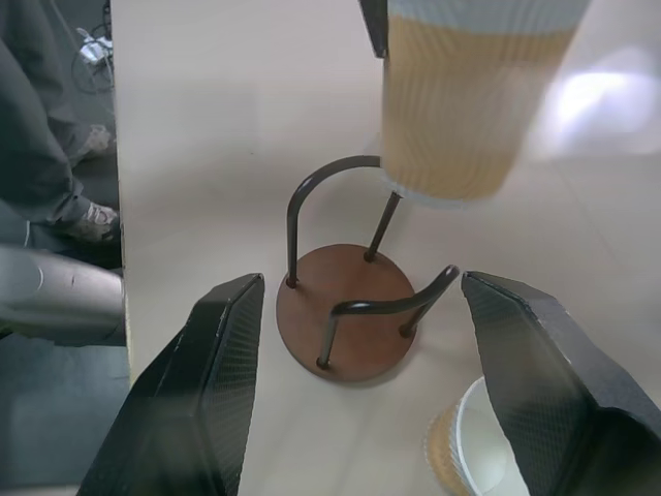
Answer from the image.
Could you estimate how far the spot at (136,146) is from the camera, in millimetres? Close to 357 millimetres.
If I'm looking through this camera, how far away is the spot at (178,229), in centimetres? Depth: 32.2 centimetres.
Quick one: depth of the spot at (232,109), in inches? 15.2 inches from the camera.
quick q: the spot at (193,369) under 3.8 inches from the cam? yep
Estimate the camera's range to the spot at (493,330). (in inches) It's 3.4 inches away.
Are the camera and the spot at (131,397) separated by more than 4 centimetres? yep
